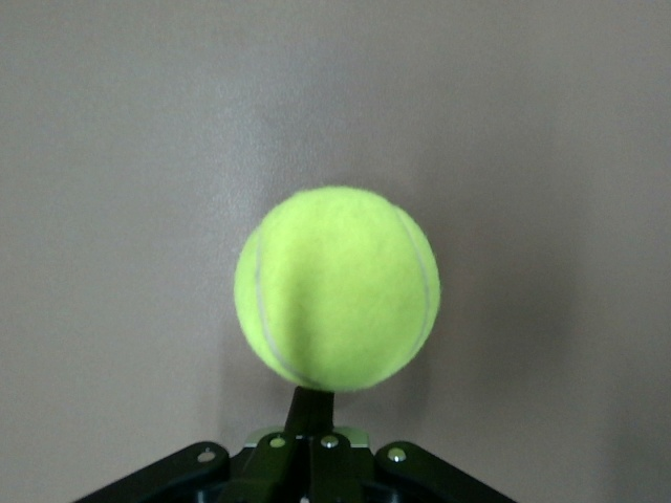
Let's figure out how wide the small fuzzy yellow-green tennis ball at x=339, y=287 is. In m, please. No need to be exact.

I'd estimate 0.07 m.

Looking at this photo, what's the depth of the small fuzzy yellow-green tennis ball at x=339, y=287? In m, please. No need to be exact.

I'd estimate 0.13 m.

